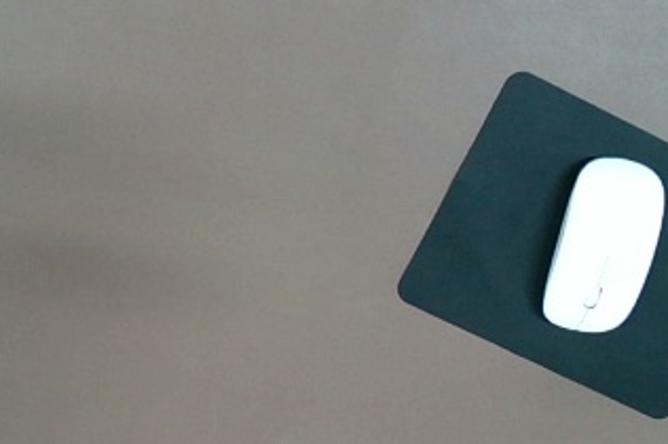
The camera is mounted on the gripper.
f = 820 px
the mouse located at [616, 210] grip opening: 59 mm
approx. length of the mouse located at [616, 210]: 110 mm
